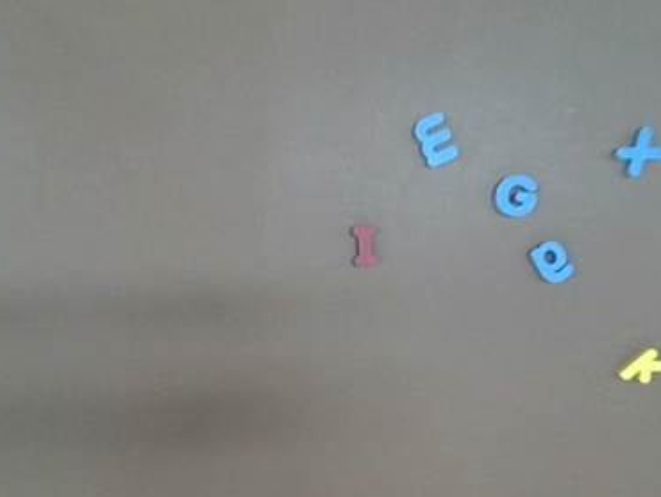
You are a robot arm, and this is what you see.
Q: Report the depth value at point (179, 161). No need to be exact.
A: That's 54 centimetres.
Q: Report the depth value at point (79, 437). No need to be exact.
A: That's 55 centimetres.
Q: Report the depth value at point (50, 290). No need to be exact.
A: That's 55 centimetres.
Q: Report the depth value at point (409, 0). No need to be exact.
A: That's 54 centimetres.
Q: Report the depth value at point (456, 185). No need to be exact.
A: That's 54 centimetres.
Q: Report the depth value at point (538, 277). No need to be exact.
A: That's 55 centimetres.
